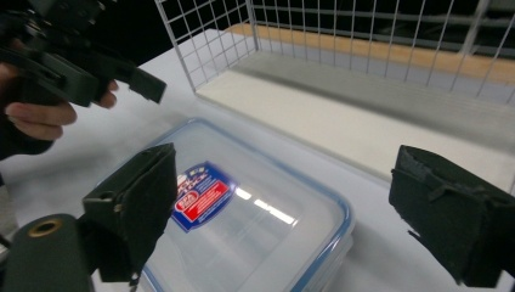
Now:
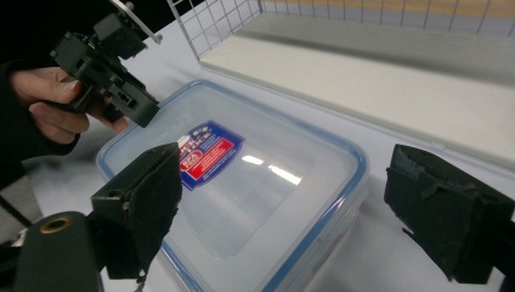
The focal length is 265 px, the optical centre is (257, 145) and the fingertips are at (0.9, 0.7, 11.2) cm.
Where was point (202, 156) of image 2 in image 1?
[198, 197]
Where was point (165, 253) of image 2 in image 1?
[154, 289]
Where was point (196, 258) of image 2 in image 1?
out of view
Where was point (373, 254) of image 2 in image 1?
out of view
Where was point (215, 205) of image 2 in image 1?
[210, 248]
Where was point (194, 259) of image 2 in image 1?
out of view
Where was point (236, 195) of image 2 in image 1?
[231, 238]
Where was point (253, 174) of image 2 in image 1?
[249, 217]
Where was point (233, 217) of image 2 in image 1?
[229, 260]
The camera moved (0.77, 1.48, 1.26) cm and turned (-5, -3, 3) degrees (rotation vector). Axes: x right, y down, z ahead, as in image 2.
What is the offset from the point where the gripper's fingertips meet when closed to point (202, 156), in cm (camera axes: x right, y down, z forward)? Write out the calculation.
Match in image 1: (198, 197)
Lens distortion: small
Without the rotation = (198, 197) rotated by (5, 3, -3) degrees = (215, 176)
Shift in y = 176 - 156 = 20 px
Pixels from centre = 176 - 145 = 31 px
Depth = (focal length · move down - pixels from centre · move ahead) / shift = (265 · 1.48 - 31 · 1.26) / 20 = (392.2 - 39.06) / 20 = 353.14 / 20 = 17.7 cm
Right of the camera = (x - centre x) · depth / focal length = (202 - 257) · 17.7 / 265 = -3.7 cm
Down from the camera = (y - centre y) · depth / focal length = (156 - 145) · 17.7 / 265 = 0.7 cm
Offset = (right, down, depth) - fingertips = (-3.7, 0.7, 17.7) - (0.9, 0.7, 11.2) = (-4.6, 0.0, 6.5) cm
Is that point where the fingertips would close? no
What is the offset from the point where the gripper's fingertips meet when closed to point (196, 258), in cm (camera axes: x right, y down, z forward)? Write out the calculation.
Match in image 1: out of view, so can't triangulate
Estimated depth ≈ 13.9 cm
Right of the camera = (x - centre x) · depth / focal length = (196 - 257) · 13.9 / 265 = -3.2 cm
Down from the camera = (y - centre y) · depth / focal length = (258 - 145) · 13.9 / 265 = 5.9 cm
Offset = (right, down, depth) - fingertips = (-3.2, 5.9, 13.9) - (0.9, 0.7, 11.2) = (-4.1, 5.2, 2.7) cm
Is that point where the fingertips would close? no
